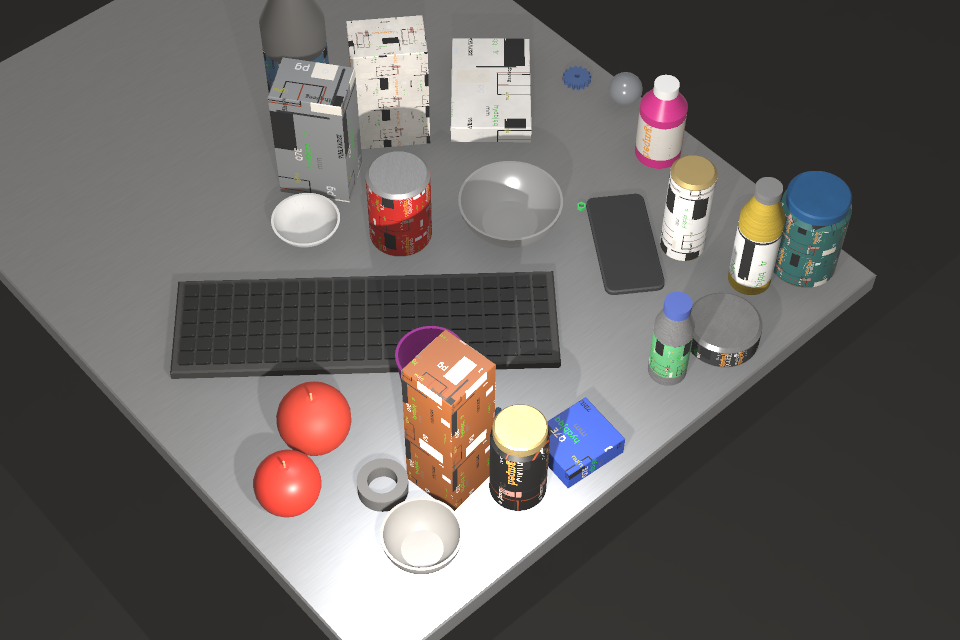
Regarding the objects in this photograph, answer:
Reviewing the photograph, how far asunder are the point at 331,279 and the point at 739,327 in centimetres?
46.9

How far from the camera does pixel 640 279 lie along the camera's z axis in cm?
190.7

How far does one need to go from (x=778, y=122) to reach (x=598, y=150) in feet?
4.415

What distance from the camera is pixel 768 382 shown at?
291.4 centimetres

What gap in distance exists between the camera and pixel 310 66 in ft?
6.210

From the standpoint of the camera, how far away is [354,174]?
1987mm

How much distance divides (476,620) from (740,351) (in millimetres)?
976

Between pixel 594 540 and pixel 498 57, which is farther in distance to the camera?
pixel 594 540

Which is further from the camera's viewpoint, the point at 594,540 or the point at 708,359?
the point at 594,540

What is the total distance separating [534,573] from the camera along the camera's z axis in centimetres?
268.5

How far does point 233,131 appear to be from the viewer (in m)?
2.055

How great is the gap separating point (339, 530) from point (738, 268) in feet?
1.797

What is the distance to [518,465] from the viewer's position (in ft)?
5.419

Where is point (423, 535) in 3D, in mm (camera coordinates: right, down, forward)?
(-59, 224, 1708)

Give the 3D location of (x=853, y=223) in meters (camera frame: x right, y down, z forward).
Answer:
(0.713, -0.184, 3.136)

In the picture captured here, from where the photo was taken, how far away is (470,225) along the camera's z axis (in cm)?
190.7

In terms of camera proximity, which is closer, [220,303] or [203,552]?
[220,303]
